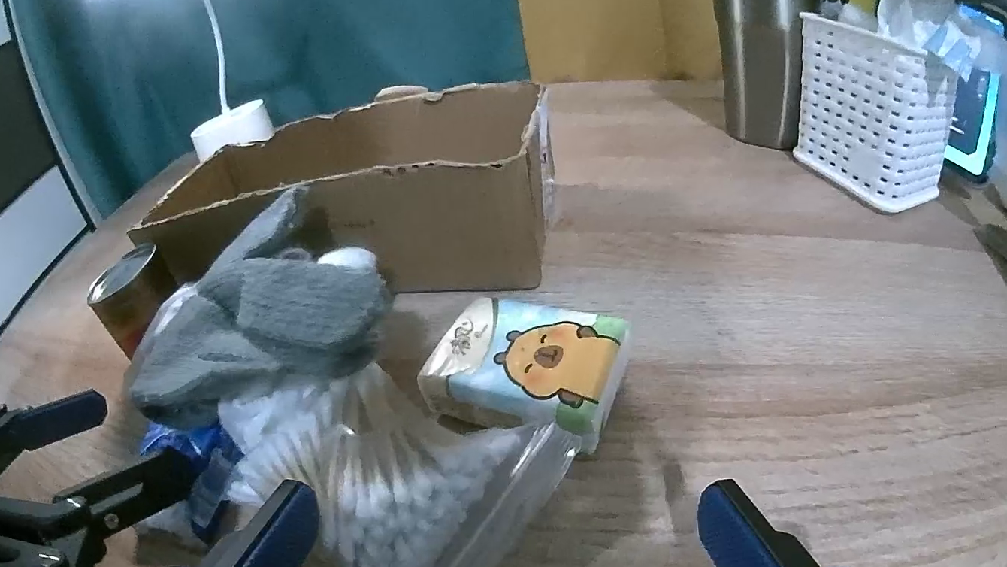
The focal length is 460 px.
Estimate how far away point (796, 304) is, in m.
0.179
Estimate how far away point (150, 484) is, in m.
0.112
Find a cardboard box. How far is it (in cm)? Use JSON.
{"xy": [432, 182], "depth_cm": 17.3}
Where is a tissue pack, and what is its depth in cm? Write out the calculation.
Position in the image: (512, 362)
Opposite edges: (438, 343), (617, 388)
Size in pixels = sqrt((617 - 438)^2 + (388 - 343)^2) = 185 px
Actual size: about 6.5 cm
Distance from the camera = focal length * actual size / size in pixels = 460 * 6.5 / 185 = 16.2 cm
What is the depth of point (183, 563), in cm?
13.7
